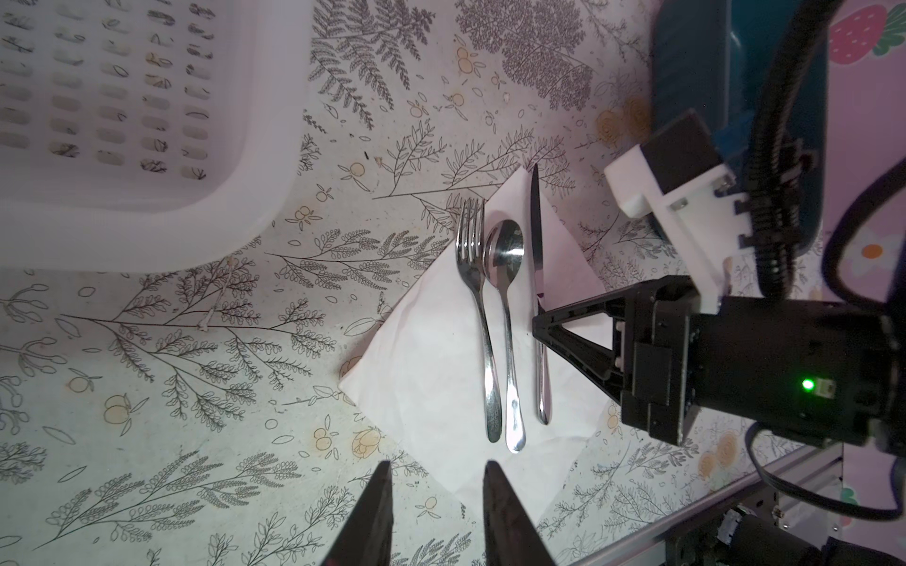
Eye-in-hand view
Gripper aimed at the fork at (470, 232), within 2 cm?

No.

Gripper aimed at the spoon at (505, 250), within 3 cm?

No.

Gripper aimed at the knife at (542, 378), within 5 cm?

No.

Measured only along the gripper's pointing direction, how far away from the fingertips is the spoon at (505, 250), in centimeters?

15.2 cm ahead.

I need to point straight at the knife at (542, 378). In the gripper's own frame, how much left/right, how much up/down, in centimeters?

Move 8.5 cm to the right and 8.0 cm down.

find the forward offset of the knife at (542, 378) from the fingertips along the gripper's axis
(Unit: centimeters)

Close to 13.7 cm.

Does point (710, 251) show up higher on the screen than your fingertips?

Yes.

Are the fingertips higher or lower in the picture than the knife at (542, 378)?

The fingertips are lower in the picture.

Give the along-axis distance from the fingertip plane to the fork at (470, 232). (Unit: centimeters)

Still 16.0 cm.

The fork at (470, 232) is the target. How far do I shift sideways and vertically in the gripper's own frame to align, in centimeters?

The sideways and vertical offset from the gripper's axis to the fork at (470, 232) is 2.4 cm to the right and 2.5 cm up.

